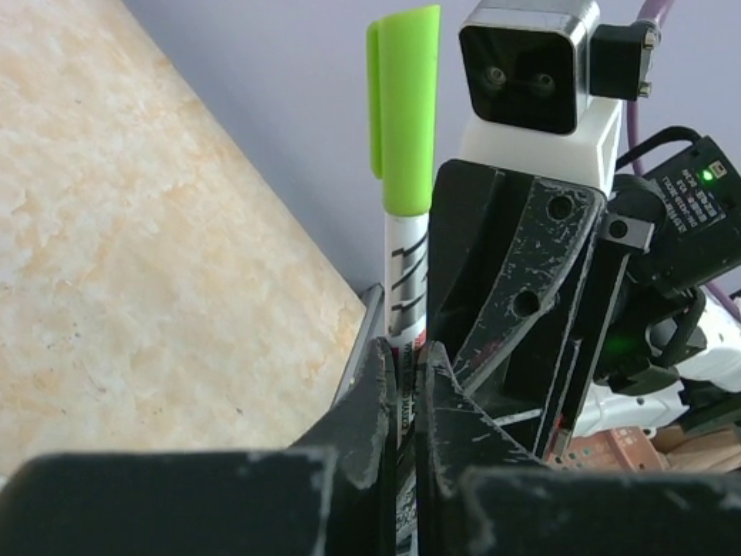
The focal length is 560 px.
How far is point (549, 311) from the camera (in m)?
0.186
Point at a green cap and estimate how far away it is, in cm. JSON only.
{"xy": [402, 40], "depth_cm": 10.7}
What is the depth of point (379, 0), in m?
0.607
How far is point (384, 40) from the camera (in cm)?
10.9
